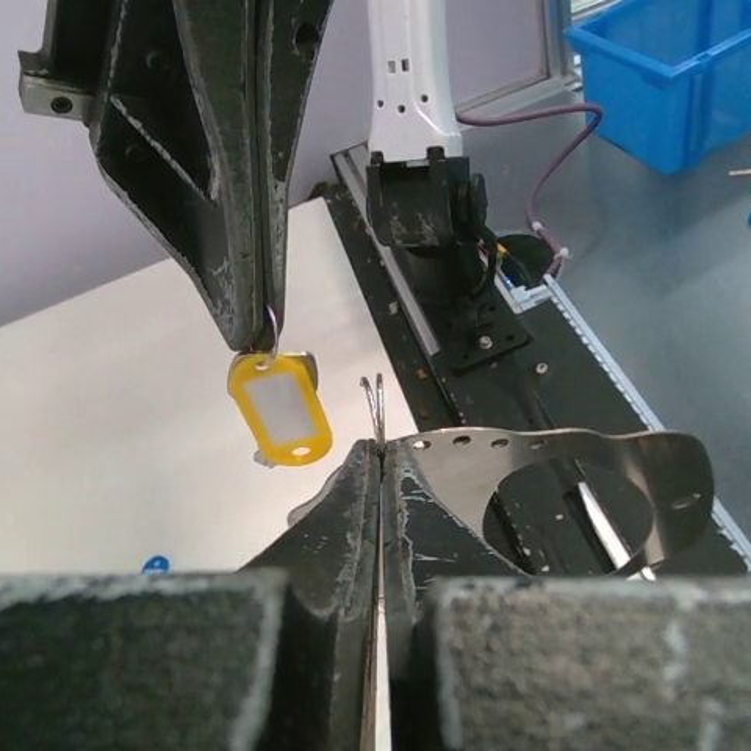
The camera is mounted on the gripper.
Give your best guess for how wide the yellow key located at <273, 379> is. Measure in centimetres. The yellow key located at <273, 379> is approximately 2.2 centimeters in width.
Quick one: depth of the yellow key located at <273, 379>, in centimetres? In camera coordinates, the yellow key located at <273, 379> has a depth of 18.0 centimeters.
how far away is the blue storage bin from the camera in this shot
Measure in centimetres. Looking through the camera, the blue storage bin is about 56.0 centimeters away.
